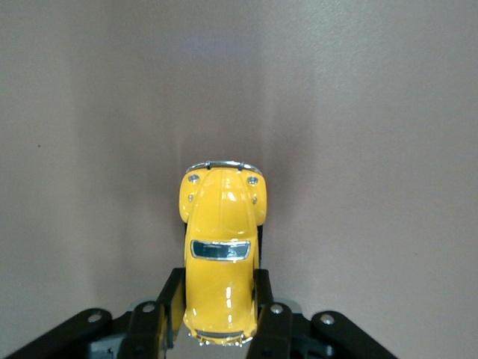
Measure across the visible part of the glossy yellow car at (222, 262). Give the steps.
Actual size: about 9.8 cm
Edge pixels: (222, 161), (222, 344)
Size in the image = 344 - 161 = 183 px
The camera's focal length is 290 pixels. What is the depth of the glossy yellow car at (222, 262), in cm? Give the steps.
Distance = focal length * actual size / size in the image = 290 * 9.8 / 183 = 15.5 cm
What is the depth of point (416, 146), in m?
0.162
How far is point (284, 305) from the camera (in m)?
0.118
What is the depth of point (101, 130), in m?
0.170
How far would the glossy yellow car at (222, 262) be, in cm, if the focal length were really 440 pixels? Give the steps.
Distance = focal length * actual size / size in the image = 440 * 9.8 / 183 = 23.6 cm
